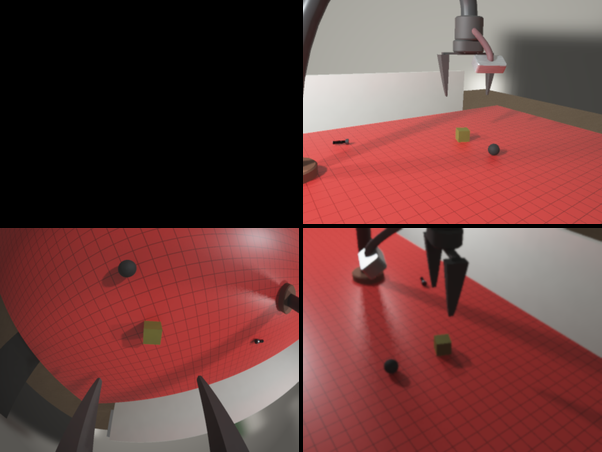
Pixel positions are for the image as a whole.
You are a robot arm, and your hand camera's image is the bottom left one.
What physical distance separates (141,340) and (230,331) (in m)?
0.202

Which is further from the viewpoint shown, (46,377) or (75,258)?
(46,377)

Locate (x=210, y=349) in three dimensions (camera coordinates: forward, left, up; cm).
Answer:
(26.0, -14.6, -2.4)

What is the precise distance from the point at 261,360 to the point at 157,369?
384 mm

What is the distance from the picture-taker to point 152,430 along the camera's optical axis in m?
0.480

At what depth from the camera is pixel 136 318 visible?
0.217 m

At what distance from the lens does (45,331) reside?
0.746 feet

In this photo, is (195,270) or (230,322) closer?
(195,270)

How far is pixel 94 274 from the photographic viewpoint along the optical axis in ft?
0.547

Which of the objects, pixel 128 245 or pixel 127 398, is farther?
pixel 127 398

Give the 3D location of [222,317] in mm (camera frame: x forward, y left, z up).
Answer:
(212, -149, 47)

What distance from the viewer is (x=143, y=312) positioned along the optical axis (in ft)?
0.687

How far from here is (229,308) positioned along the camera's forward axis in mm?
199

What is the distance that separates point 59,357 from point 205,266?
1.363 feet

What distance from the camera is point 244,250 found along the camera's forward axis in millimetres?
128

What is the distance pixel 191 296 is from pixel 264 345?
0.314 m

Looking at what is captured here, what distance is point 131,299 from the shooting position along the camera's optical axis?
0.195 meters
